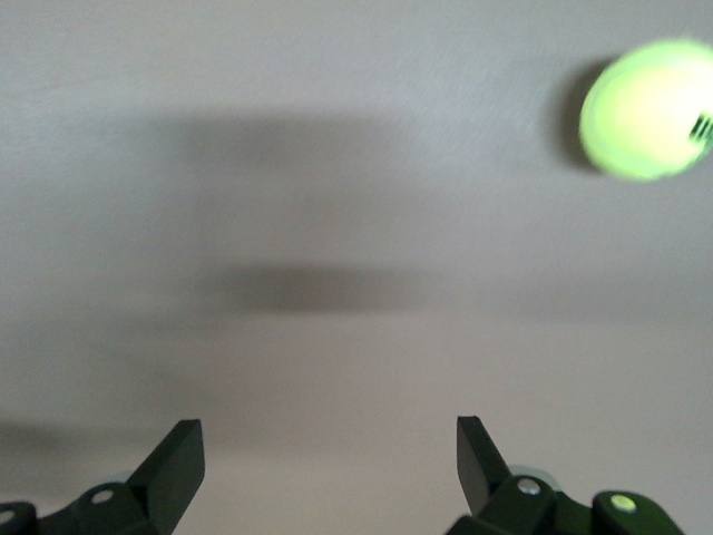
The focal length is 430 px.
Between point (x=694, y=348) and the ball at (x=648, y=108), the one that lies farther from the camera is point (x=694, y=348).
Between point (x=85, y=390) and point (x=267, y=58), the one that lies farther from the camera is point (x=85, y=390).
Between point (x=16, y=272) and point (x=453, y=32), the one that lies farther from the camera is point (x=16, y=272).
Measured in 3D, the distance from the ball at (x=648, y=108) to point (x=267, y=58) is 20.3 centimetres.
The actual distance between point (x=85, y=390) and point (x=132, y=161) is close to 18.3 centimetres.
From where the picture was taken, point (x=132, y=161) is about 27.2 centimetres away.
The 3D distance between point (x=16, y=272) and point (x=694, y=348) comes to 47.9 centimetres.
